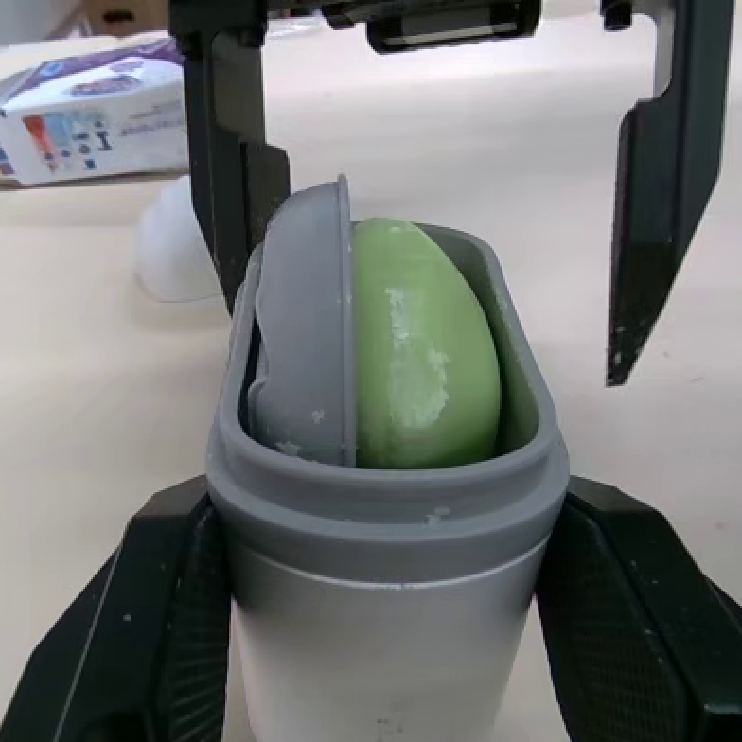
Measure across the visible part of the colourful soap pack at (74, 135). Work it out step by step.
Physical span ≈ 5.4 cm
Opposite edges: (68, 59), (78, 180)
Apparent span = √((78 − 68)² + (180 − 59)²) = 121 px
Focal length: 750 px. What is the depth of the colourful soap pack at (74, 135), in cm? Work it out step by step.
Distance = focal length × physical span ÷ apparent span = 750 × 5.4 ÷ 121 = 33.5 cm
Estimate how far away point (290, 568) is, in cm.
8.1
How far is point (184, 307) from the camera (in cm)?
25.3
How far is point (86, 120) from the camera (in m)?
0.307
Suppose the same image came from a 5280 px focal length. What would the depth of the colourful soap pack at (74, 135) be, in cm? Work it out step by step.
Distance = focal length × physical span ÷ apparent span = 5280 × 5.4 ÷ 121 = 235.6 cm
